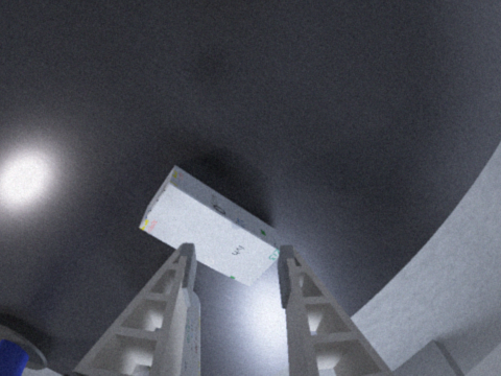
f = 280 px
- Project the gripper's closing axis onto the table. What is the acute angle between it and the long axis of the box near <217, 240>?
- 36°.
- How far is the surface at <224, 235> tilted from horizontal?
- 0°.
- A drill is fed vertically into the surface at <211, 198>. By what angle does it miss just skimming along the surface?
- 0°.
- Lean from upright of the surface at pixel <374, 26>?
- 90°.
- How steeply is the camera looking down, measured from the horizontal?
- 65°.
